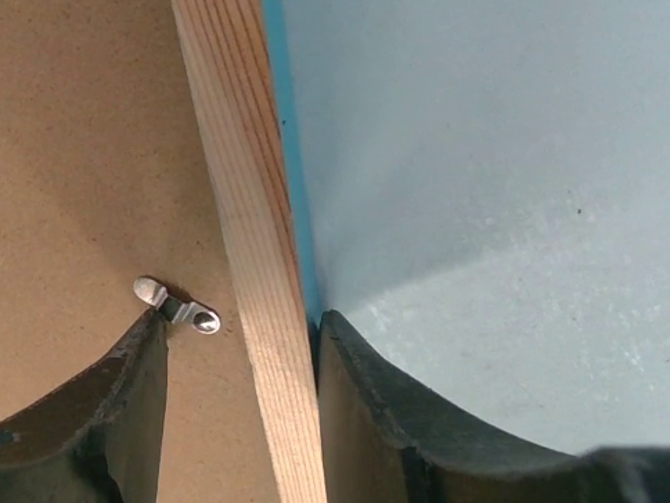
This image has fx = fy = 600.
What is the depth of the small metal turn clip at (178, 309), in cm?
15.6
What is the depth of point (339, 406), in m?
0.102
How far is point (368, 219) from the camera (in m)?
0.136
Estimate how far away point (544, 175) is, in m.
0.124
